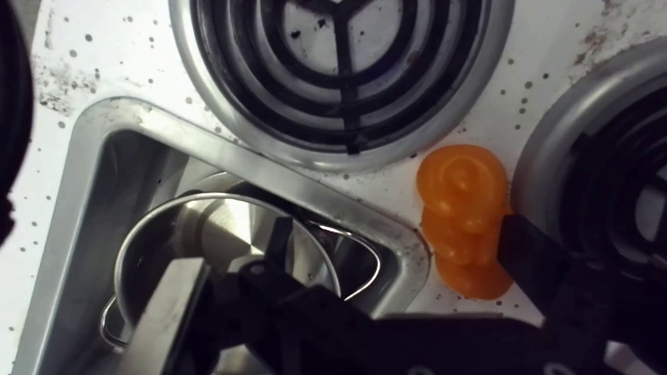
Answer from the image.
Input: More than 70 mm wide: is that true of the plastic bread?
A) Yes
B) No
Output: B
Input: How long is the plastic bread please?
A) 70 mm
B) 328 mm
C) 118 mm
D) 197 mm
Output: A
